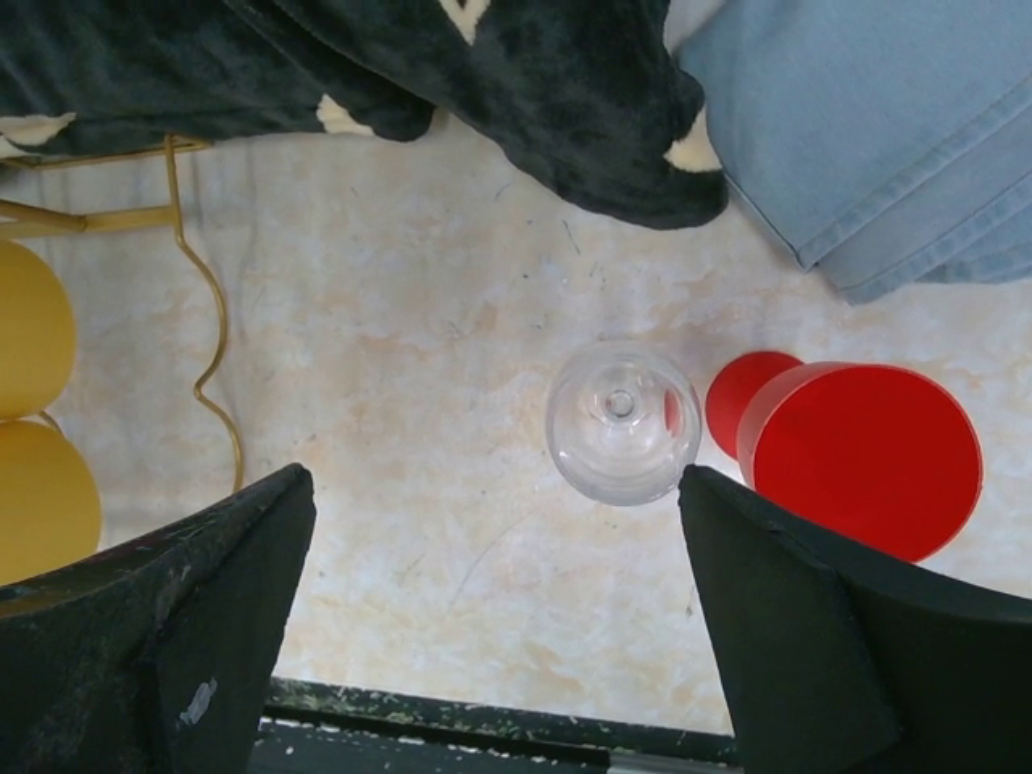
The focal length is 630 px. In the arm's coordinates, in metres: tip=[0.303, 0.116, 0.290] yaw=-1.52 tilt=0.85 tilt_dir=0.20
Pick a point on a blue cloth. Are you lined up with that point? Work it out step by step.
Blue cloth: at (873, 120)
Spot straight below the gripper: (544, 437)
Error right in the picture ≈ 0.167 m
Error up in the picture ≈ 0.166 m
Picture right, in the arm's axes = (cos(yaw), sin(yaw)) = (cos(-1.52), sin(-1.52)) = (0.051, -0.999)
Picture up, in the arm's axes = (-sin(yaw), cos(yaw)) = (0.999, 0.051)
Move = error right × picture right + error up × picture up = 0.167 × (0.051, -0.999) + 0.166 × (0.999, 0.051) = (0.174, -0.158) m
New position = tip + move = (0.303, 0.116) + (0.174, -0.158) = (0.477, -0.042) m
Distance to move = √(0.174² + (-0.158)²) = 0.235 m
Lined up (within 0.02 m)? 0.235 ≥ 0.02, so no
